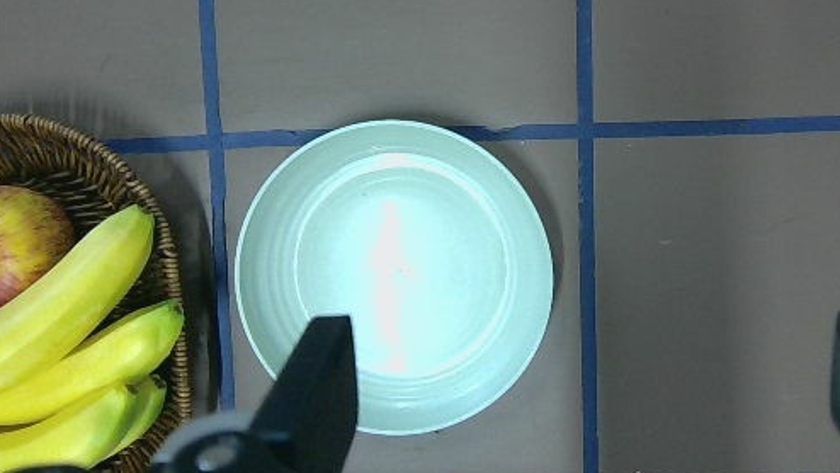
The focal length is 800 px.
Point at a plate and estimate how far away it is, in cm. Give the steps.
Location: (391, 225)
Edges: (259, 192), (533, 355)
Apparent size = sqrt((533 - 259)^2 + (355 - 192)^2) = 319 px
Real size ≈ 19.8 cm
Depth = focal length * real size / apparent size = 800 * 19.8 / 319 = 49.7 cm
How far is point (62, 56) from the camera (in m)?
0.51
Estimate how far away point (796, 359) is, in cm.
51.9
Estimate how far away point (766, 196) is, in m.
0.51
